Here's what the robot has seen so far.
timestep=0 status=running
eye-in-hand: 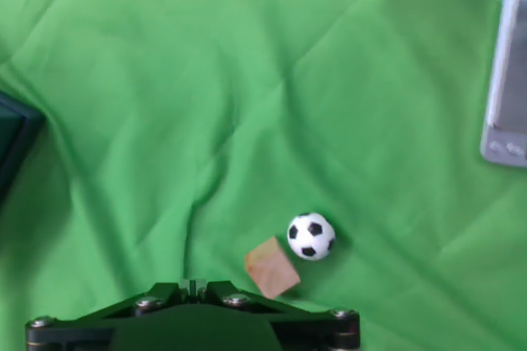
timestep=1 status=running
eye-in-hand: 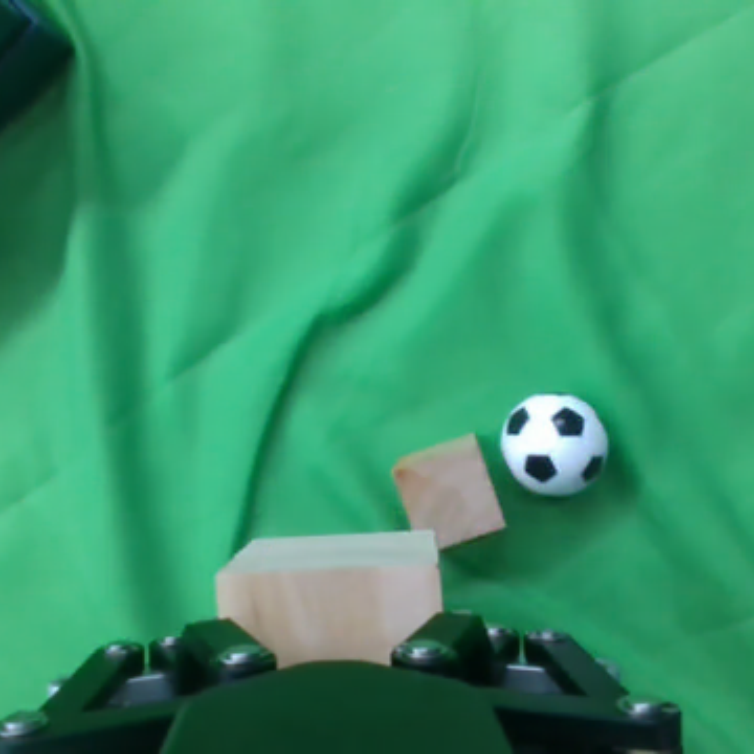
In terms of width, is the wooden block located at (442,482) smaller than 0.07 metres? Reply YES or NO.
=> YES.
